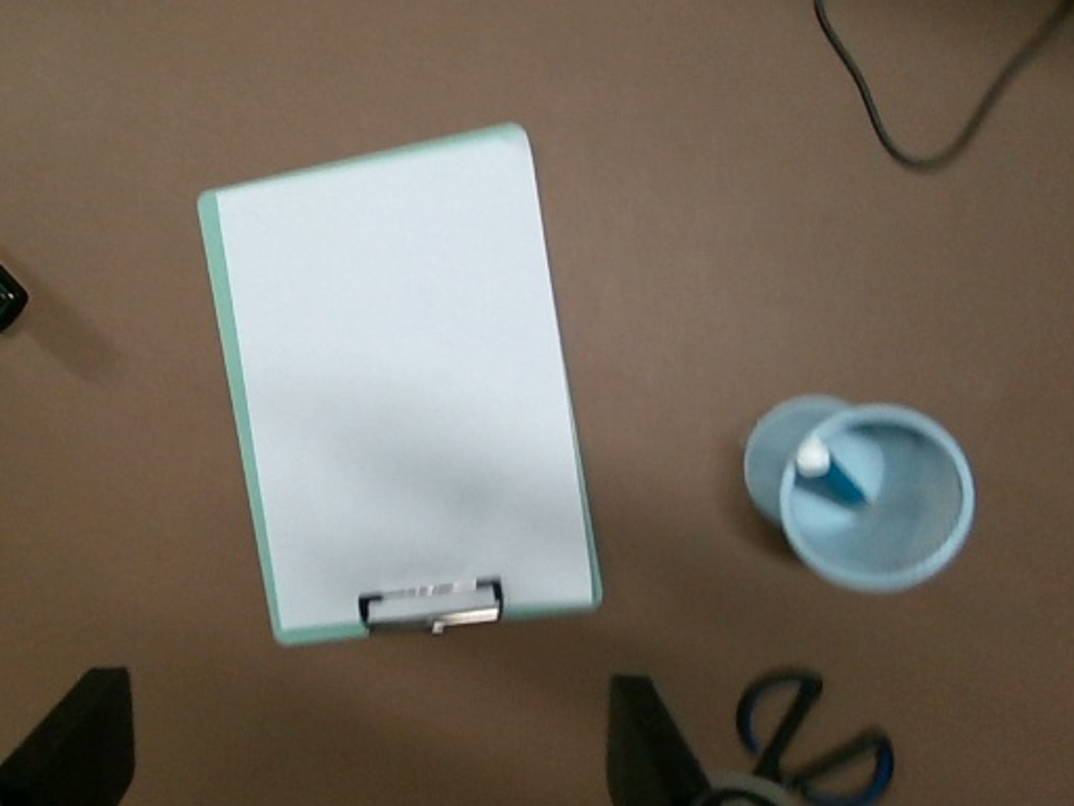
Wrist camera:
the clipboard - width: 22.0 centimetres
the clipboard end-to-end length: 31.0 centimetres
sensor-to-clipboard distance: 52.7 centimetres
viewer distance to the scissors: 48.9 centimetres
